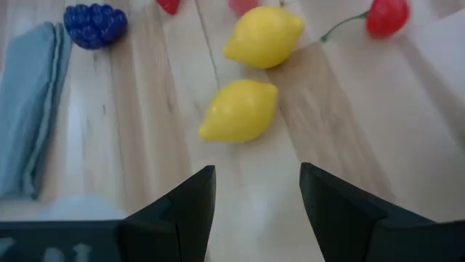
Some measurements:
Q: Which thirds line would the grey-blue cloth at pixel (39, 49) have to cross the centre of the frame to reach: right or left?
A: Right.
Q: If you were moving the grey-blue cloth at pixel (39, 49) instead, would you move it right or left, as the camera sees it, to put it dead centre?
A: Right.
